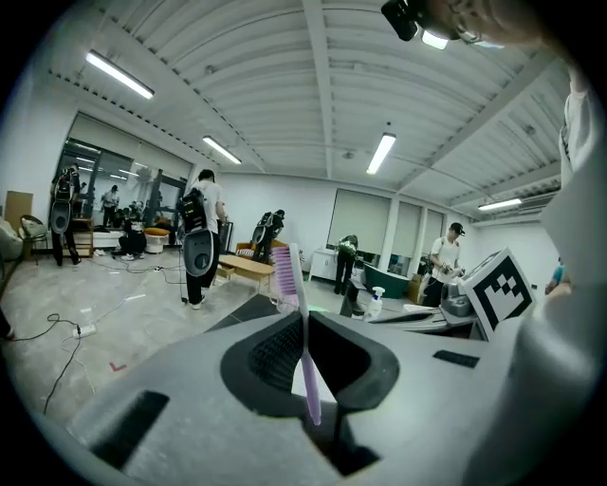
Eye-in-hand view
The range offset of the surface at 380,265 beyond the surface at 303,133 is 1.46 m.
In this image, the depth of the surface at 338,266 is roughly 2.90 m.
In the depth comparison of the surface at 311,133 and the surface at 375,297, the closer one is the surface at 375,297.
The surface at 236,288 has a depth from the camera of 2.23 m.
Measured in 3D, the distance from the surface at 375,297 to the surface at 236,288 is 2.29 m.
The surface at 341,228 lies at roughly 3.99 m from the camera.
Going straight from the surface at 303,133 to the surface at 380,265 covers 3.77 m.
